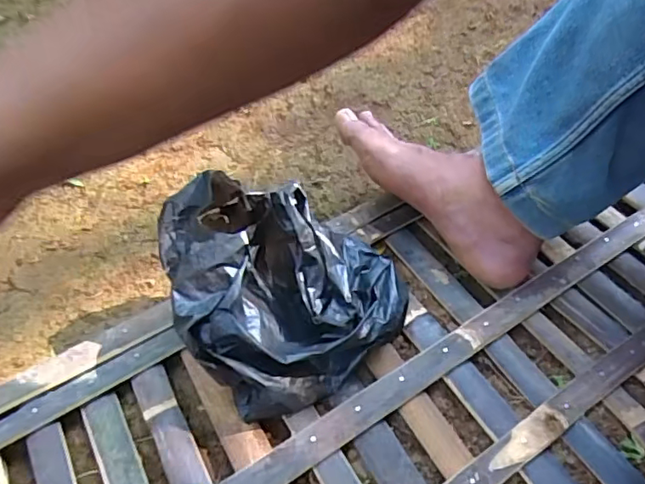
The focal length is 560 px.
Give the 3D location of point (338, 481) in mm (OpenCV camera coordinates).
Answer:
(13, 180, 432)

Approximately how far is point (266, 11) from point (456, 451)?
355 millimetres

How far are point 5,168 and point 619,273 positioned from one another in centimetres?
51.0

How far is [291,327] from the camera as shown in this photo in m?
0.49

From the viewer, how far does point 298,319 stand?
499 millimetres

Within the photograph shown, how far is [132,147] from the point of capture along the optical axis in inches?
10.72

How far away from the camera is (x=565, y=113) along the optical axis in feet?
1.40

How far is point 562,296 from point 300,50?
0.37m

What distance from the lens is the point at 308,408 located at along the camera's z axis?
469 mm

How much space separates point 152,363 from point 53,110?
32.3cm

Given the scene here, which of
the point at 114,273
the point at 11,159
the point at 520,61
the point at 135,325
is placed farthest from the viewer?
the point at 114,273

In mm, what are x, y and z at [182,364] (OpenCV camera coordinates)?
(-124, 109, 526)

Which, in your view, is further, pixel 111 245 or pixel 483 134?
pixel 111 245

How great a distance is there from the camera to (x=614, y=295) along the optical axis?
0.51 meters

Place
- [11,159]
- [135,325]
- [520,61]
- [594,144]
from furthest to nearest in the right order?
[135,325] → [520,61] → [594,144] → [11,159]

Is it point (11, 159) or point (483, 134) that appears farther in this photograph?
point (483, 134)

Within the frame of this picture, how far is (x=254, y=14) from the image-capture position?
228 millimetres

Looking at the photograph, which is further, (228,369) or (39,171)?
(228,369)

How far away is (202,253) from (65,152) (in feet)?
0.66

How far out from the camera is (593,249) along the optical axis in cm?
53.4

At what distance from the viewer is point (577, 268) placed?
51.8cm

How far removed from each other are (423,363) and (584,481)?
150 mm

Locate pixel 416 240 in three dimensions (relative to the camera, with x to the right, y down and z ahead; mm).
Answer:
(99, -1, 576)
